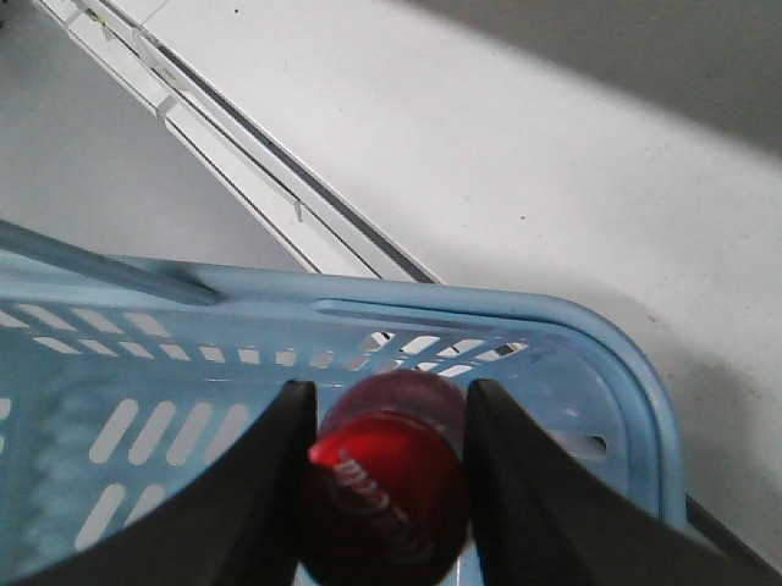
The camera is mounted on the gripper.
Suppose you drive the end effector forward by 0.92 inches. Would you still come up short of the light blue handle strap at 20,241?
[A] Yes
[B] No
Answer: [A]
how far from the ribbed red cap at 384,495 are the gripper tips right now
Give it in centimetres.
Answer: 2.4 centimetres
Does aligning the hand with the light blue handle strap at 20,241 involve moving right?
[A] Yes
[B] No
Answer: [B]
